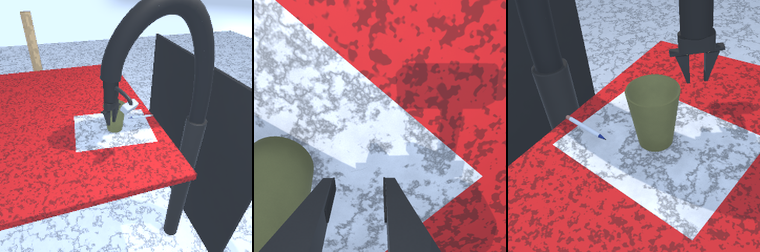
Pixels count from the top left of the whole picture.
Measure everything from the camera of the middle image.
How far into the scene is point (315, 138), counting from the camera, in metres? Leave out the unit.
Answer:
0.202
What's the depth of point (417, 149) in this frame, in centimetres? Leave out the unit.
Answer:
21.5
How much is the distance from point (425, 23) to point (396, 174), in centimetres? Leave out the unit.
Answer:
13.9
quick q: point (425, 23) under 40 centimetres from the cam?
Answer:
yes
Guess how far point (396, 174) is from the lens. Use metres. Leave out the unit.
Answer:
0.226
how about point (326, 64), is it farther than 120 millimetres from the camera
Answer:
yes
